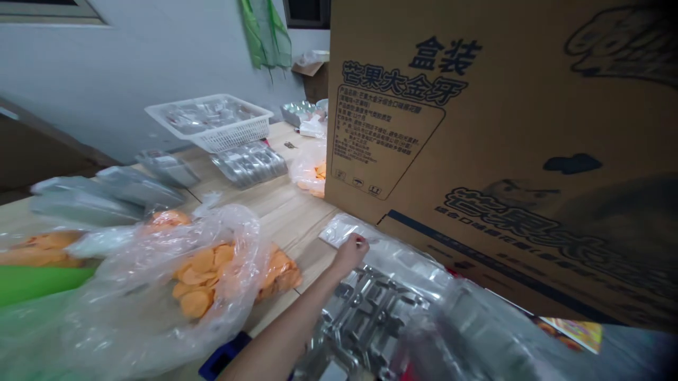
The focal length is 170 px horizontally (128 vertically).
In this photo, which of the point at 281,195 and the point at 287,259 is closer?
the point at 287,259

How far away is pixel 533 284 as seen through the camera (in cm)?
35.1

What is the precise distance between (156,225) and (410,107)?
73.9cm

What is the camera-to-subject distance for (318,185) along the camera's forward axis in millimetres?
640

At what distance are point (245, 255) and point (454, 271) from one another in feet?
1.81

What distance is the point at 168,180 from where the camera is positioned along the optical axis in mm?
595

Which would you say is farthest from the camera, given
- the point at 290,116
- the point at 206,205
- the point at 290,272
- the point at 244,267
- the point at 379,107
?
the point at 290,116

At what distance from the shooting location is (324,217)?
59.1cm

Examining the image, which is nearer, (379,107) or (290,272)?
(379,107)

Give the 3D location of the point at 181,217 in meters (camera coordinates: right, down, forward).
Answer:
(-0.502, 0.119, 0.518)

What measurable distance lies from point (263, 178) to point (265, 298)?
506 mm

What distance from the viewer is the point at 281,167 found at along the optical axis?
694 millimetres

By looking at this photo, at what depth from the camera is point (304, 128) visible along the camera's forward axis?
3.057 feet

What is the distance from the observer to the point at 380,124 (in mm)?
277

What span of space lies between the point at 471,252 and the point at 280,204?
60.0 centimetres

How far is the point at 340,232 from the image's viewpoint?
537 mm

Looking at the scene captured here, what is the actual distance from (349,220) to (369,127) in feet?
1.32

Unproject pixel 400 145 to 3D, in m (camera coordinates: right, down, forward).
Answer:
(0.098, -0.100, 0.285)

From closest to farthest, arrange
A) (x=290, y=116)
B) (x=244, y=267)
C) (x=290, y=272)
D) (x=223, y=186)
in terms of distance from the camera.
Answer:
(x=244, y=267) < (x=290, y=272) < (x=223, y=186) < (x=290, y=116)

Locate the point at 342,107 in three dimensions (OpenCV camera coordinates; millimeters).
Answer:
(-1, -193, 296)

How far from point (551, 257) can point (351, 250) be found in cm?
34.5

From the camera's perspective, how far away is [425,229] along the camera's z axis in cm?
42.2

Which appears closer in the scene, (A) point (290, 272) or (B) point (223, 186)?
(A) point (290, 272)
